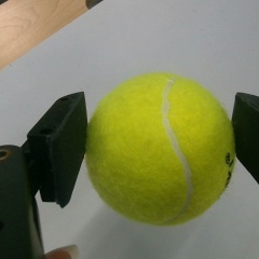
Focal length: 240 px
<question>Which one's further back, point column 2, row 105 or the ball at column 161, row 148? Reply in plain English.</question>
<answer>Checking point column 2, row 105 against the ball at column 161, row 148, the farther from the camera turns out to be point column 2, row 105.</answer>
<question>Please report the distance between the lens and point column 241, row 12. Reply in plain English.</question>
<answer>The depth at point column 241, row 12 is 281 mm.</answer>
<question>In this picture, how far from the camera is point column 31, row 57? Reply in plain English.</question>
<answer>Point column 31, row 57 sits 251 mm from the camera.</answer>
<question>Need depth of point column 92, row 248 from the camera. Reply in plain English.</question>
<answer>Relative to the camera, point column 92, row 248 sits at a depth of 183 mm.</answer>
